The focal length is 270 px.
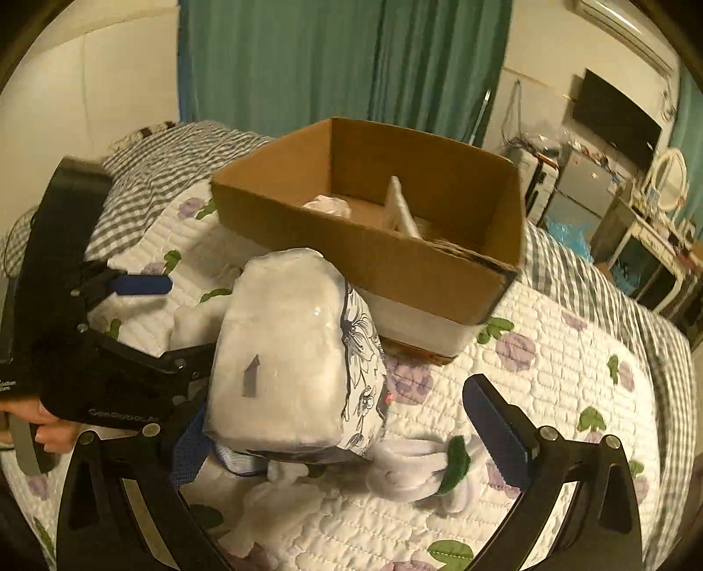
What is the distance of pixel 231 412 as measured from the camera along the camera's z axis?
79 mm

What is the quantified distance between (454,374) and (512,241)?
4.53 inches

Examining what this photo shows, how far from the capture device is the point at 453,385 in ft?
0.65

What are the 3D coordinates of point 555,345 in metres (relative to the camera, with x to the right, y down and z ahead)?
(0.214, 0.053, 0.221)

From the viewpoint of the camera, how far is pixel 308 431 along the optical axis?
7.9 centimetres

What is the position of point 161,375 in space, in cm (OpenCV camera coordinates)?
(-9.2, 3.9, 10.5)

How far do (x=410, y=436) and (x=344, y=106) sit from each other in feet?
6.34

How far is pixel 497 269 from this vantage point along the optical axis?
0.389 ft

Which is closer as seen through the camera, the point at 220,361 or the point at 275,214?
the point at 220,361

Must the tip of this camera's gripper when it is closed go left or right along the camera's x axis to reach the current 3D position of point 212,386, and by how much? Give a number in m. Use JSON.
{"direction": "left", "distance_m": 0.051}

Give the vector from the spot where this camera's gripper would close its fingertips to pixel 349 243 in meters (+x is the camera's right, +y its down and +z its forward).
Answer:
(-0.002, -0.064, 0.015)

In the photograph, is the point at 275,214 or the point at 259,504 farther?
the point at 275,214

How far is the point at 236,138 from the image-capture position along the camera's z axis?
539 millimetres

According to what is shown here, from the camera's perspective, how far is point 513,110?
128.9cm

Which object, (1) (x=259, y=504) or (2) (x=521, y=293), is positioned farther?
(2) (x=521, y=293)

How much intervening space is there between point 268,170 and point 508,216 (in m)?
0.22

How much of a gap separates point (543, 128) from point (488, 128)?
44.1 cm

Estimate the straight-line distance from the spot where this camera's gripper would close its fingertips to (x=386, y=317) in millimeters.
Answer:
57

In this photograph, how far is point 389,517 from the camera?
128 millimetres

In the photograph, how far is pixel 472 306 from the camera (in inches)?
5.51

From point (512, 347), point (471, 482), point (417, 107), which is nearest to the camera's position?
point (471, 482)

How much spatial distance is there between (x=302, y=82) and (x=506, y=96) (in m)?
1.35

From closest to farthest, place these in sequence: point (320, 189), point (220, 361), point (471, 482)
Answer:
point (220, 361) < point (471, 482) < point (320, 189)

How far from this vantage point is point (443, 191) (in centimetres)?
27.9

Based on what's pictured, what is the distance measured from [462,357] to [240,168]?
24.6cm

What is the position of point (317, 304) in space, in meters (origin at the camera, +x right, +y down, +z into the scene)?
(-0.013, 0.004, 0.103)

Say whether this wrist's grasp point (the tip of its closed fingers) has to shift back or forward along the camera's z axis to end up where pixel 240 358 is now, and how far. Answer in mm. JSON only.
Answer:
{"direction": "back", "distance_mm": 39}
